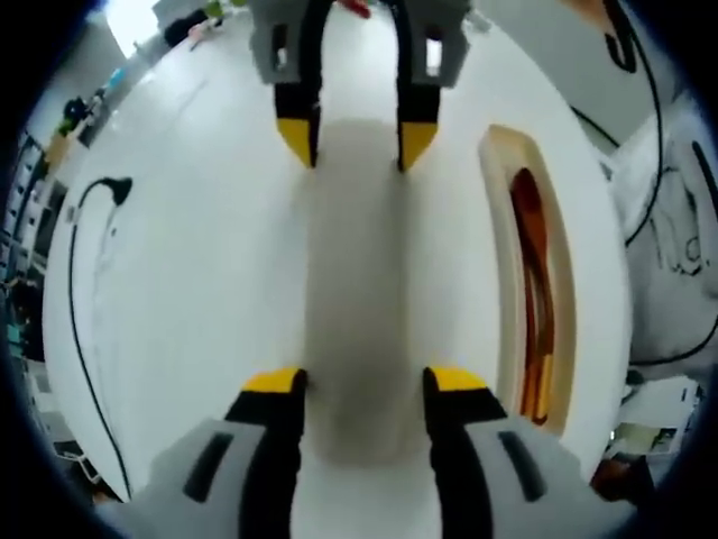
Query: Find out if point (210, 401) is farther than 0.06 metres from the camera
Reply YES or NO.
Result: YES
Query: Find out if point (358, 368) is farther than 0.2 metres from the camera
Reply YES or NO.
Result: NO
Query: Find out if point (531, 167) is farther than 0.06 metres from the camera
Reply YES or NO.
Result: YES
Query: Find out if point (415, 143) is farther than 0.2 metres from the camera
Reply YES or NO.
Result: NO
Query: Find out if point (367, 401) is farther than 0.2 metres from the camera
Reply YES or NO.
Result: NO
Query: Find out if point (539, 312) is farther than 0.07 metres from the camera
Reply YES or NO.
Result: YES
